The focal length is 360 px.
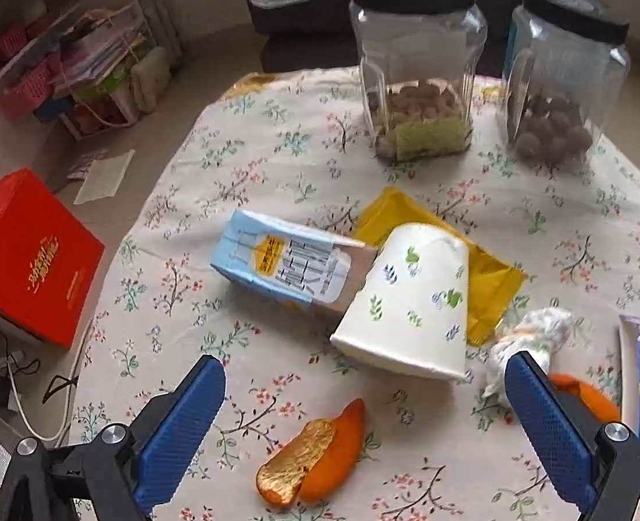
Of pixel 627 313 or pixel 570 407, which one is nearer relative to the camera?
pixel 570 407

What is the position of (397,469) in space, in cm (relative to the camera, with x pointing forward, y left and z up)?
(19.1, -4.5, -13.0)

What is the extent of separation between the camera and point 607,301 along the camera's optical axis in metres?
0.21

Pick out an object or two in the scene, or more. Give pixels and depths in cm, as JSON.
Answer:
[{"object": "table", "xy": [268, 143], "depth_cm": 35.1}, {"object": "paper cup", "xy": [407, 299], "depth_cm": 18.3}, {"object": "milk carton", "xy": [285, 262], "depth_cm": 24.1}]

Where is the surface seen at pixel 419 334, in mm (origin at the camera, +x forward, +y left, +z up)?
(176, -51, -38)

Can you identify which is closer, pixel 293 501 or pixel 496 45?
pixel 293 501

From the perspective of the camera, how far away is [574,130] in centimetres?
24.3

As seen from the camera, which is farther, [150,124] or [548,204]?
[150,124]

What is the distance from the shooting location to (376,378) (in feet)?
0.73

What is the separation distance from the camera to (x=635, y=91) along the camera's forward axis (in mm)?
667

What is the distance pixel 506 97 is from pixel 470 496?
331 millimetres

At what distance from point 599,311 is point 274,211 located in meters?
0.28

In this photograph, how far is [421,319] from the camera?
17.9 centimetres

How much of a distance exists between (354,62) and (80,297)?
70.6 centimetres

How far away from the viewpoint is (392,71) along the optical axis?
0.23 metres

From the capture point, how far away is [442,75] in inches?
9.05

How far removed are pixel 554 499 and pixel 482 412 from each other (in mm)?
83

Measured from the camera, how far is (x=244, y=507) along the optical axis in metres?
0.19
